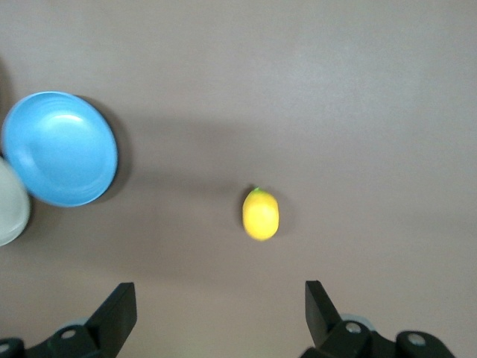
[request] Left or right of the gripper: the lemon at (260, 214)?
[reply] right
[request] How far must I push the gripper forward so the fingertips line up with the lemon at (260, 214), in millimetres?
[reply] ~284 mm
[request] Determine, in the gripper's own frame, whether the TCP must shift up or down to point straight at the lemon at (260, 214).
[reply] down
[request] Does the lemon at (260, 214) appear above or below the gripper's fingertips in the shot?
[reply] above
